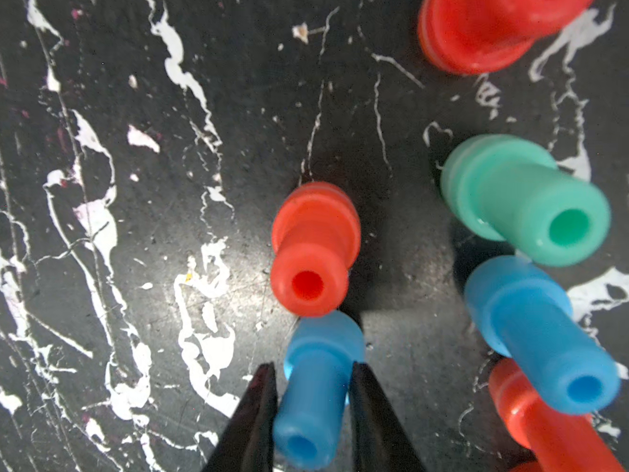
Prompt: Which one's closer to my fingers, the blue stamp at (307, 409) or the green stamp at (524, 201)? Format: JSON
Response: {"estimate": "blue stamp"}

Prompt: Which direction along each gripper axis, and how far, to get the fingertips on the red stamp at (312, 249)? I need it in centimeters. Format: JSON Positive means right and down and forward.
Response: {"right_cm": -0.1, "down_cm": -4.7, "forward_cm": -0.4}

